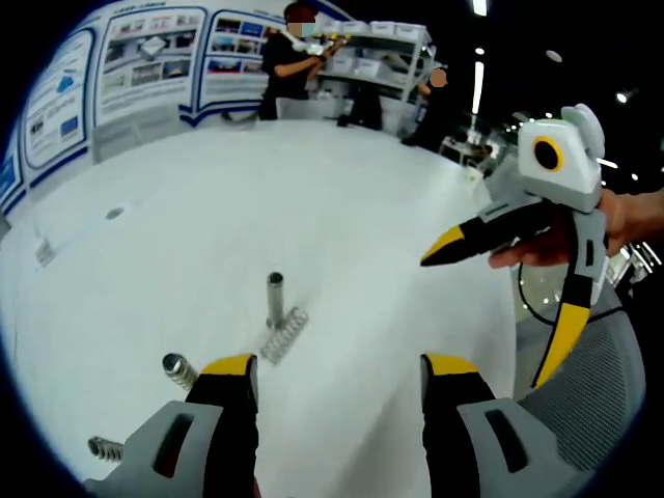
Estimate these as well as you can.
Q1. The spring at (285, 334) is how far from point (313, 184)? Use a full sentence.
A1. The vector from point (313, 184) to the spring at (285, 334) has a length of 12.2 inches.

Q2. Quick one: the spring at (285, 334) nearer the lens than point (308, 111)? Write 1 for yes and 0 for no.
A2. 1

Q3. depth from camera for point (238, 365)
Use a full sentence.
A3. The estimated depth of point (238, 365) from the camera is 3.4 inches.

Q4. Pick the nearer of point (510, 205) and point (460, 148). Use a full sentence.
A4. In the comparison between point (510, 205) and point (460, 148), the closer to the camera is point (510, 205).

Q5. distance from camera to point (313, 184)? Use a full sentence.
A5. In camera coordinates, point (313, 184) has a depth of 16.0 inches.

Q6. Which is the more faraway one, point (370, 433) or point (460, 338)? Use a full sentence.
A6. In terms of distance to the camera, between point (370, 433) and point (460, 338) the larger belongs to point (460, 338).

